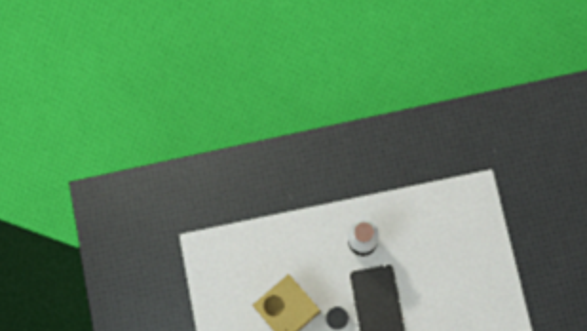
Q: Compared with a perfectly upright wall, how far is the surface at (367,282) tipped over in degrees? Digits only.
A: 90
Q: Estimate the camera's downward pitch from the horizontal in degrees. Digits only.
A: 75
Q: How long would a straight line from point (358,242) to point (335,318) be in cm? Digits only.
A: 14
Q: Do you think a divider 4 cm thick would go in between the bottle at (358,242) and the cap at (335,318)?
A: Yes.
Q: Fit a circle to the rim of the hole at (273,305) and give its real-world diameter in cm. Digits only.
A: 3
